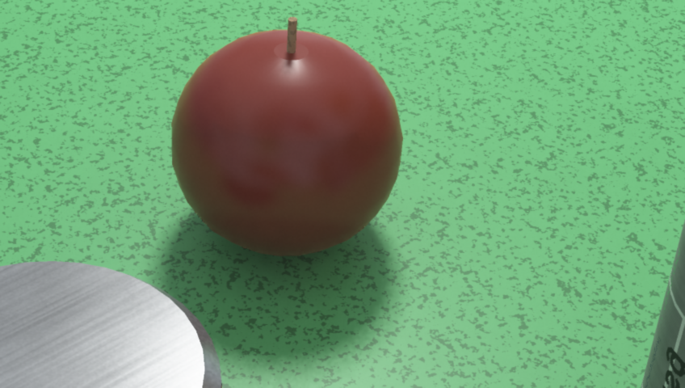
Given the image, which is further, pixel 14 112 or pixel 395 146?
pixel 14 112

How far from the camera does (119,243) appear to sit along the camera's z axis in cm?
42.1

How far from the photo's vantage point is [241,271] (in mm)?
414

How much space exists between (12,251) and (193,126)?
6.9cm

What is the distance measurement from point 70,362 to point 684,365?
13.8 centimetres

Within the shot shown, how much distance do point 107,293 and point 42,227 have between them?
0.267ft

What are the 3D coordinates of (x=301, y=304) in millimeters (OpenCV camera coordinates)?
(-12, 31, 404)

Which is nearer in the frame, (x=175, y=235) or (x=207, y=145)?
(x=207, y=145)

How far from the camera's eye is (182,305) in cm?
35.3

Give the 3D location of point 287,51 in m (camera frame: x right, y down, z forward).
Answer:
(-0.015, -0.039, 0.395)

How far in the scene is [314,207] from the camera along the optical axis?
387mm

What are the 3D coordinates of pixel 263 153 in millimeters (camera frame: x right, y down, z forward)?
(-21, -11, 381)

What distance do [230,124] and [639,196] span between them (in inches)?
5.70

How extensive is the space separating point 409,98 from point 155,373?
19.1cm

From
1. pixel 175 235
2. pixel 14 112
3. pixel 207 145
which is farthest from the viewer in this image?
pixel 14 112

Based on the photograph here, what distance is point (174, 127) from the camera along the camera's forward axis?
15.85 inches

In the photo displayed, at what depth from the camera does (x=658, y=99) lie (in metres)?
0.502

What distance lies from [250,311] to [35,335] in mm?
79

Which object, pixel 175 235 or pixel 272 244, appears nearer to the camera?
pixel 272 244

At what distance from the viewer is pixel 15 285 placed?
35.1cm

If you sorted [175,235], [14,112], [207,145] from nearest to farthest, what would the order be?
[207,145], [175,235], [14,112]

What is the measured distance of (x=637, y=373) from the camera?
39.1 centimetres

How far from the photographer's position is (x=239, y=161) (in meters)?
0.383
